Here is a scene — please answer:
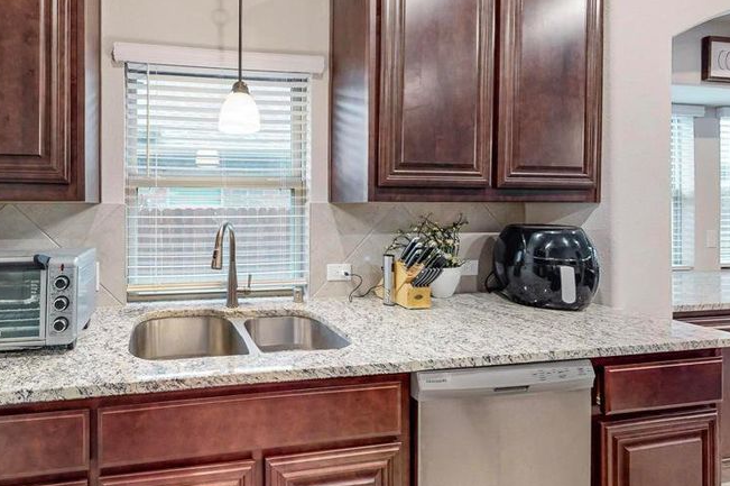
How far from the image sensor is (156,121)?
6.41 feet

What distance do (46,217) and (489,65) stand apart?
1.89m

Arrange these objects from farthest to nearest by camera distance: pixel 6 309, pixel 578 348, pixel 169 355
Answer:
pixel 169 355 > pixel 578 348 > pixel 6 309

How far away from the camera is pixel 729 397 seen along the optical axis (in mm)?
2804

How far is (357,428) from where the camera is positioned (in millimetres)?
1414

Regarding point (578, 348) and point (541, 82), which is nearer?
point (578, 348)

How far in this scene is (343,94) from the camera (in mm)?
2004

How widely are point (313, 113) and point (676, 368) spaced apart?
66.7 inches

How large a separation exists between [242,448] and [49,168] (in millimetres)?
1051

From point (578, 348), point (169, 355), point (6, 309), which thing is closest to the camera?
point (6, 309)

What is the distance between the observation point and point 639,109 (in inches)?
82.1

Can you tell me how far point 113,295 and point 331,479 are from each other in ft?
3.93

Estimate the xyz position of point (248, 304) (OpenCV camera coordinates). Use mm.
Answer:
(-524, 270, 2076)

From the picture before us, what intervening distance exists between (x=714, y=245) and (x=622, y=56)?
2.33 meters

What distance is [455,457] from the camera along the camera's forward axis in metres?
1.49

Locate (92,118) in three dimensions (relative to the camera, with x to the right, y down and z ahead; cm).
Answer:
(-101, -46, 162)

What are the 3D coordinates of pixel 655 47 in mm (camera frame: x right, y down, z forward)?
(1214, -832, 2087)

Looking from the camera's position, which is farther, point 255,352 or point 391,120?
point 391,120

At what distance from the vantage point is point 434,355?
4.85 ft

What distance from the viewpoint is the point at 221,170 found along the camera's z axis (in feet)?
6.81

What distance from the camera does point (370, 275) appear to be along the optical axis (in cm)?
229

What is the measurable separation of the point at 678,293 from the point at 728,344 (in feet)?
3.91
